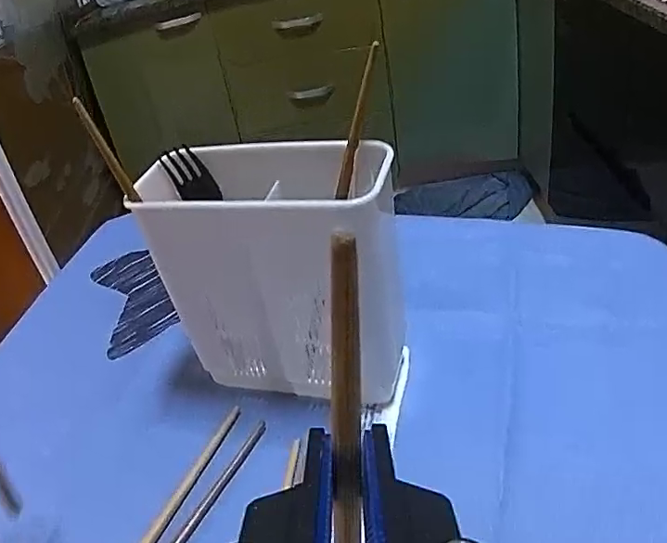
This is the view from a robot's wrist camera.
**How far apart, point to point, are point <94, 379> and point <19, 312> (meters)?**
1.179 m

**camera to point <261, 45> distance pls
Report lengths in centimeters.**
153.7 cm

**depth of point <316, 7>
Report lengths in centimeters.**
147.6 cm

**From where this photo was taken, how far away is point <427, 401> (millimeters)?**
359 mm

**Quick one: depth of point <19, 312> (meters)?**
1.397 m

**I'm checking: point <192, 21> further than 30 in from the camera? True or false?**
true

